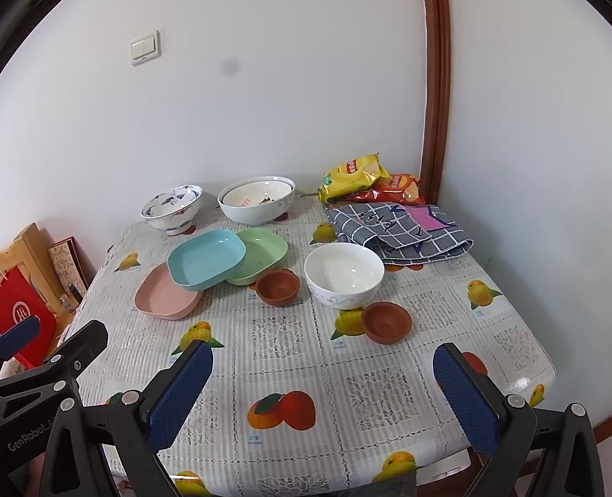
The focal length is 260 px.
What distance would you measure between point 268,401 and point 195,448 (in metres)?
0.116

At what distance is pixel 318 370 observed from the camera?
313 millimetres

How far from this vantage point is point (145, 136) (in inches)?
23.70

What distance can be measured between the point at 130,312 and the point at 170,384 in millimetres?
451

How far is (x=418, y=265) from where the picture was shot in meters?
0.464

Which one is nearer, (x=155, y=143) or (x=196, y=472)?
(x=196, y=472)

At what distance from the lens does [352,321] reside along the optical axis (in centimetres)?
37.6

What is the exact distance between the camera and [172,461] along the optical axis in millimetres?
204

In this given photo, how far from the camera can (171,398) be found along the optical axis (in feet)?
0.235

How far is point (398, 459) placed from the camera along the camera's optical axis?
0.204 metres

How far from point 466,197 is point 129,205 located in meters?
1.017

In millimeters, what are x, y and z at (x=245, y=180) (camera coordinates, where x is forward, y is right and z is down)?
(699, -170, -190)

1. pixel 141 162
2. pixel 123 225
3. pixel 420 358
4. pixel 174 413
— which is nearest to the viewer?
pixel 174 413

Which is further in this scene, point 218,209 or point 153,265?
point 218,209

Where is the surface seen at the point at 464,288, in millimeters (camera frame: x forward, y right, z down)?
(407, 286, 69)

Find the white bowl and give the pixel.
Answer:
(344, 275)

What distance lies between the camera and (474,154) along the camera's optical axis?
0.556 meters

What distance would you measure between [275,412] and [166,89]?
77.5 cm
